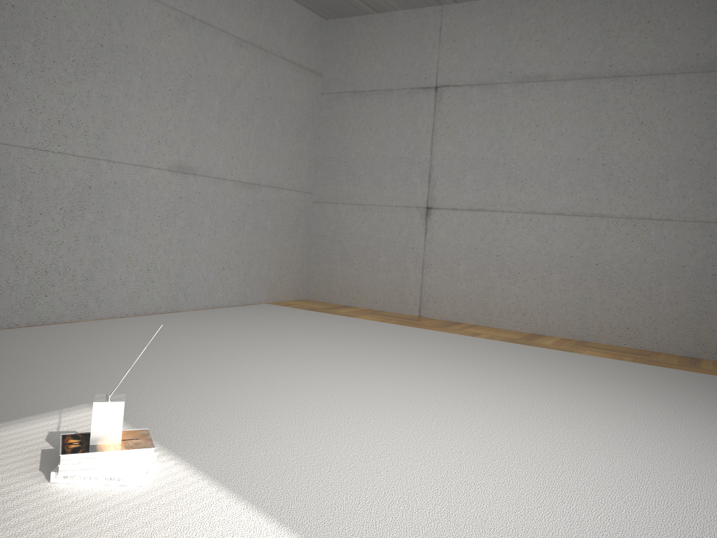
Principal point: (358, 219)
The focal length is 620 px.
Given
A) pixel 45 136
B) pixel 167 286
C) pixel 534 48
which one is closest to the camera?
pixel 45 136

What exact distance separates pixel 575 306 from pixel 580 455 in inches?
126

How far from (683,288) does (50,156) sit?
16.1ft

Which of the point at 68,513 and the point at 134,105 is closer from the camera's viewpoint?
the point at 68,513

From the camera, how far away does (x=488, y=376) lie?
12.1 feet

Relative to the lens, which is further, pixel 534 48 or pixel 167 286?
pixel 534 48

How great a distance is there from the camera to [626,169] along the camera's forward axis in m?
5.29

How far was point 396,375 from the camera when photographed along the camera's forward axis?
3.54m

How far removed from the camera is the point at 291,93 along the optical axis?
21.3 ft

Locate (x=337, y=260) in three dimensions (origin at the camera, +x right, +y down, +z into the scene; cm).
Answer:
(-23, 45, 672)

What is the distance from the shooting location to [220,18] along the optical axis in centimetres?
553

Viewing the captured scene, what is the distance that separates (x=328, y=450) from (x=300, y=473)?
245 millimetres

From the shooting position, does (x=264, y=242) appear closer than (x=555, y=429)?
No

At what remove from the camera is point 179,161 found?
5.21 m

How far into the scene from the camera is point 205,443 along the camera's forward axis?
7.31 feet

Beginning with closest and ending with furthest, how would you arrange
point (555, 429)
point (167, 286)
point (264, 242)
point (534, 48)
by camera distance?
point (555, 429) → point (167, 286) → point (534, 48) → point (264, 242)

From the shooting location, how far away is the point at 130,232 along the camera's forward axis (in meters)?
4.82

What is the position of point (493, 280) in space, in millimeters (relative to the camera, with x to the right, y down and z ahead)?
(1275, 575, 5826)

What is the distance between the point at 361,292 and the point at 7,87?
381 cm

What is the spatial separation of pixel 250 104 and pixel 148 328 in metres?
2.46

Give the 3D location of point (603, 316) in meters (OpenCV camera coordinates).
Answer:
(2.10, 0.84, 5.32)

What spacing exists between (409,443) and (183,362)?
5.18ft

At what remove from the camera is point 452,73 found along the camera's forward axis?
20.2 feet
